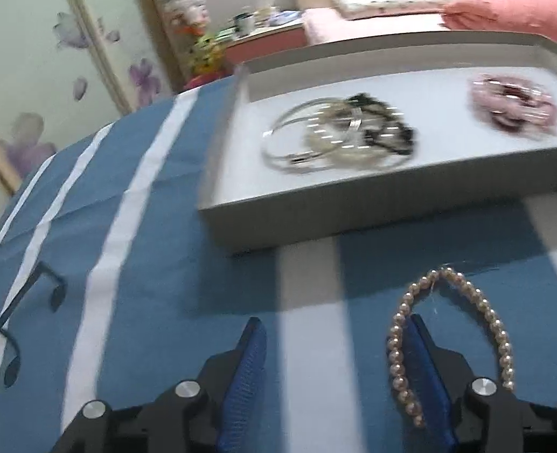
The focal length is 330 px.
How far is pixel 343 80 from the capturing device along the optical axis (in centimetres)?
27.8

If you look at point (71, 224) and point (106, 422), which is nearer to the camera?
point (106, 422)

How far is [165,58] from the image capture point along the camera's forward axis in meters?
1.879

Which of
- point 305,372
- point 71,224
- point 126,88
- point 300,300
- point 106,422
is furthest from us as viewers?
point 126,88

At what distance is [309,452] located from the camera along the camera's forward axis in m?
0.098

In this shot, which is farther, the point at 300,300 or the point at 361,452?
the point at 300,300

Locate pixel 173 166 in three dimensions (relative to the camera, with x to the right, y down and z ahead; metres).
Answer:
(-0.085, -0.048, 0.254)

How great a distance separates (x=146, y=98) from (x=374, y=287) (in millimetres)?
1779

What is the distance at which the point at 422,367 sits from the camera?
8.4 cm

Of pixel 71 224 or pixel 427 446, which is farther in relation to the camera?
pixel 71 224

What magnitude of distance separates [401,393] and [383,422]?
13mm

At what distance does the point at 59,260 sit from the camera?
224mm

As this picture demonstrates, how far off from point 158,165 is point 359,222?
187 mm

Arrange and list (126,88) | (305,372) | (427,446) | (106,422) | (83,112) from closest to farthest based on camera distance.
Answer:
(106,422), (427,446), (305,372), (83,112), (126,88)

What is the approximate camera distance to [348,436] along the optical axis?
3.89 inches

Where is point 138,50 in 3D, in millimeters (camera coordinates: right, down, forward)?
(-808, -958, 1532)

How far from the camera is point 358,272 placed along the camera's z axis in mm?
144

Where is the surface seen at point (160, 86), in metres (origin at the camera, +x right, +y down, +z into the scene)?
(-0.732, -0.832, 1.782)

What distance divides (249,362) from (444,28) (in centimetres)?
162.8

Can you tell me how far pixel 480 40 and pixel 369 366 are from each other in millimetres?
326

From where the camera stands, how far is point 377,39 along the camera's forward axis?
26.8 centimetres

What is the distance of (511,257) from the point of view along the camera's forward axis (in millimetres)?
124

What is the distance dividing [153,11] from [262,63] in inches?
79.30
